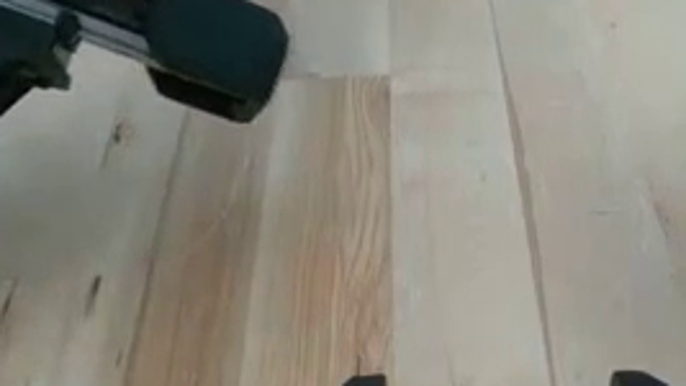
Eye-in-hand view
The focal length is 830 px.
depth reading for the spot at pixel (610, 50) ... 34.8 centimeters.
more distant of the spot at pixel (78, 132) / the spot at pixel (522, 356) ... The spot at pixel (78, 132).
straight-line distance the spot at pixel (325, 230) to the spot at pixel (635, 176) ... 11.3 centimeters.
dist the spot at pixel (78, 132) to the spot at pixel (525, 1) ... 19.9 centimeters.
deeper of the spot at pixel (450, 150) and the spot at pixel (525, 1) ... The spot at pixel (525, 1).
